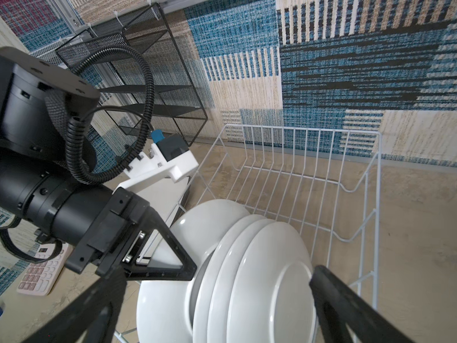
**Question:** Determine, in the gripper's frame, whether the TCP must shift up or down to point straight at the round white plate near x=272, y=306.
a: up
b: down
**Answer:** b

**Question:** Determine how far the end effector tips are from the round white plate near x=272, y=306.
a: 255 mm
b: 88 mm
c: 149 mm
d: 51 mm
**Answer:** c

